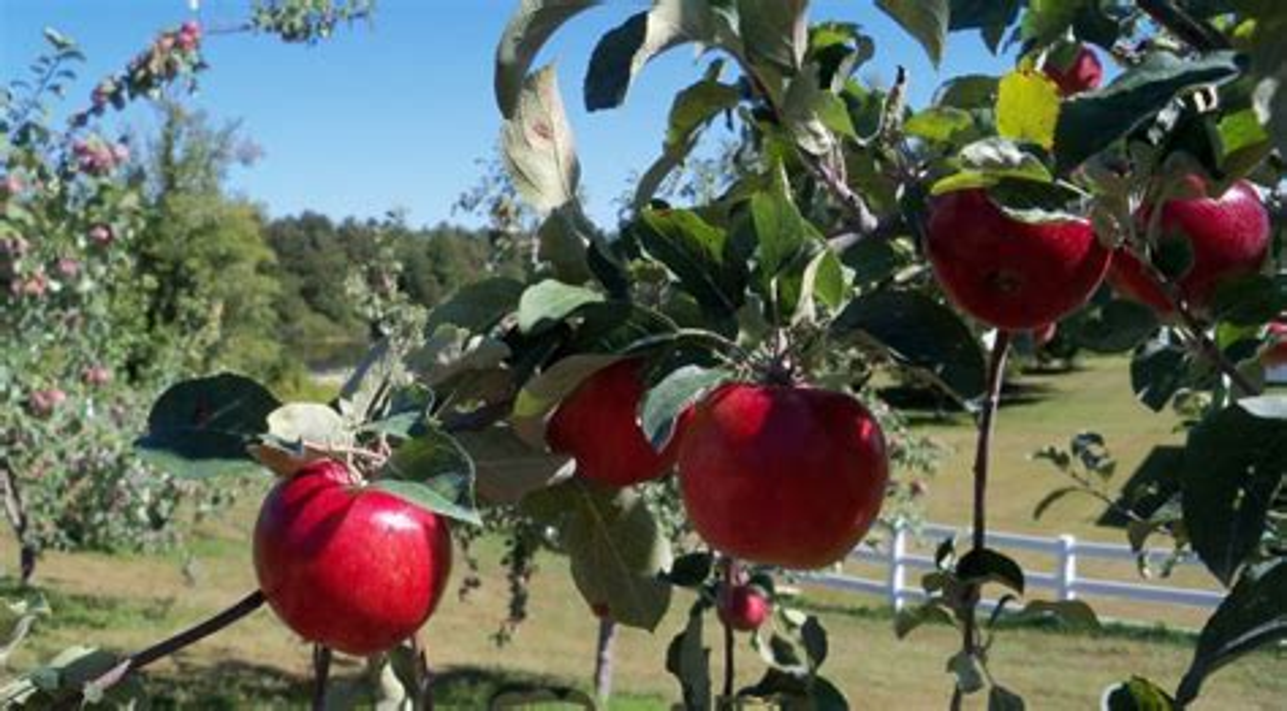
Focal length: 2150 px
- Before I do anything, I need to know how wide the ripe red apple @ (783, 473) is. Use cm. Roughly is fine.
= 8
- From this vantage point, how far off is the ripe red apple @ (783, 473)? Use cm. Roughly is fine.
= 91
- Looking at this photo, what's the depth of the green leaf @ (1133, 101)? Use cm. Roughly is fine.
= 79
